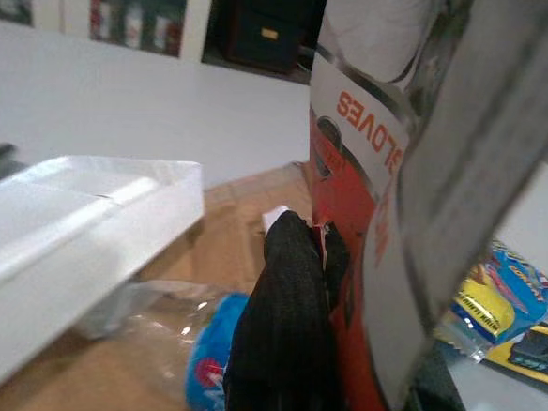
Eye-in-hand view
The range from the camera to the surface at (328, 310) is 0.066 m.
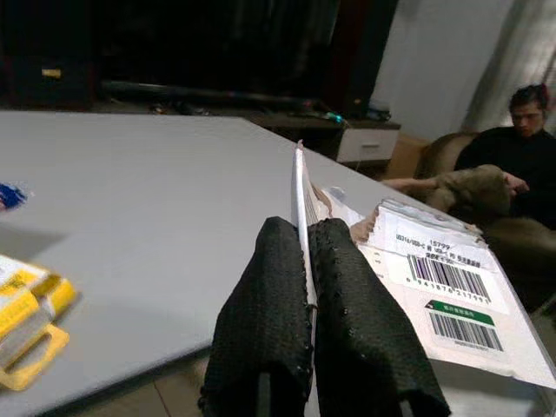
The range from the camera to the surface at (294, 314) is 0.062 m.
